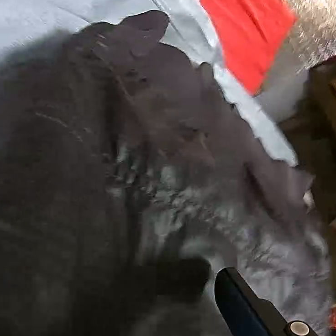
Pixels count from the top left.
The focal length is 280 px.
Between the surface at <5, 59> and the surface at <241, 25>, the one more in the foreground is the surface at <5, 59>.
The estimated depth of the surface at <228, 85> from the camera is 51.4 centimeters.
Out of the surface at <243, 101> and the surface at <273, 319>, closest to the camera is the surface at <273, 319>.
